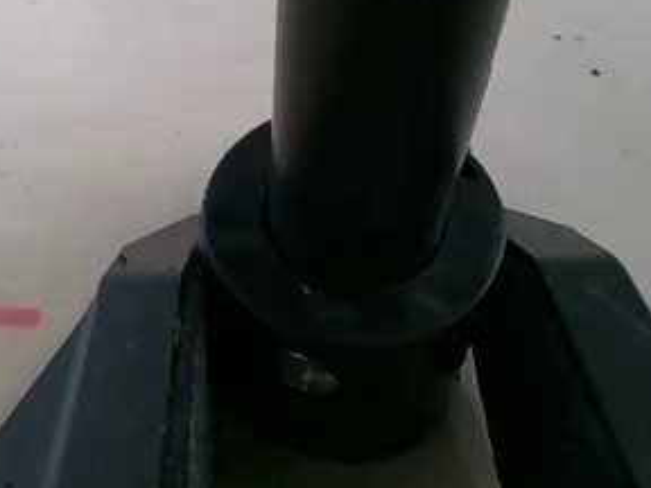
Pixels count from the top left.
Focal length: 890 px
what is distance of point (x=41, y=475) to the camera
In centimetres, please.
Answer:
That's 6.2 cm.
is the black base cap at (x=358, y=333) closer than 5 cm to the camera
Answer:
No
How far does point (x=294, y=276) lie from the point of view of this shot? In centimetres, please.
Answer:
That's 7.5 cm.
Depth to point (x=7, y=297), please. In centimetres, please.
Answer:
10.0 cm from the camera.
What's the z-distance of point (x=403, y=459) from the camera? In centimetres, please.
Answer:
That's 9.4 cm.
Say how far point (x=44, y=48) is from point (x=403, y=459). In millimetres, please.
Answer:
75 mm
